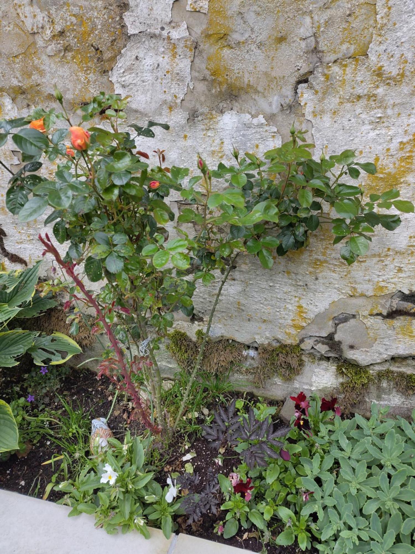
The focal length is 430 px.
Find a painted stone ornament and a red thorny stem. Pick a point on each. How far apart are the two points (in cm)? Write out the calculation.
Painted stone ornament: pixel (99, 434), depth ≈ 113.9 cm
Red thorny stem: pixel (108, 329), depth ≈ 91.9 cm
Gap across the image ≈ 31.3 cm
Depth gap = 113.9 − 91.9 = 22.0 cm
Distance = √(gap across the image² + depth gap²) = √(31.3² + 22.0²) = 38.3 cm
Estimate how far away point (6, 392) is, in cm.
133.2
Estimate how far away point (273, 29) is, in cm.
93.9
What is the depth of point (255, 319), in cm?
120.0
